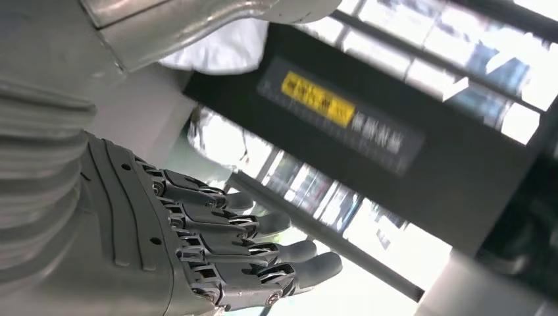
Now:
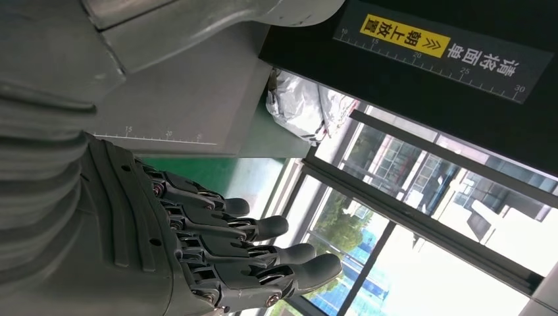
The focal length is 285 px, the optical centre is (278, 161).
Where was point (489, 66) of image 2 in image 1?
[381, 143]
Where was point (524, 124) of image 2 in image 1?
[402, 193]
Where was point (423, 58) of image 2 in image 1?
[331, 124]
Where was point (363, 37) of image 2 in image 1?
[283, 95]
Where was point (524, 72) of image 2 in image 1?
[405, 151]
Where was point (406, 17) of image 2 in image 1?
[321, 82]
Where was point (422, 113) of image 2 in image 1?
[327, 172]
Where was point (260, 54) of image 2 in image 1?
[184, 91]
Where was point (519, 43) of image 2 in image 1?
[403, 126]
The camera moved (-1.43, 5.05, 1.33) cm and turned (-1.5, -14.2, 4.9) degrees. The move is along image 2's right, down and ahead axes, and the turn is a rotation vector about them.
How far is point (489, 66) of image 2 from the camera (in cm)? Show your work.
In image 1: (381, 143)
Lens distortion: small
With the camera's turn undone = (381, 143) rotated by (1.5, 14.2, -4.9) degrees = (468, 119)
Parallax in y = 119 - 66 = 53 px
Pixels from centre = 119 - 161 = -42 px
Depth = (focal length · move down - pixels from centre · move ahead) / parallax = (285 · 5.05 - (-42) · 1.33) / 53 = (1439.25 - (-55.86)) / 53 = 1495.11 / 53 = 28.2 cm
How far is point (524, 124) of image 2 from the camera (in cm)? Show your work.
In image 1: (402, 193)
Lens distortion: small
With the camera's turn undone = (402, 193) rotated by (1.5, 14.2, -4.9) degrees = (500, 174)
Parallax in y = 174 - 124 = 50 px
Pixels from centre = 174 - 161 = 13 px
Depth = (focal length · move down - pixels from centre · move ahead) / parallax = (285 · 5.05 - 13 · 1.33) / 50 = (1439.25 - 17.29) / 50 = 1421.96 / 50 = 28.4 cm
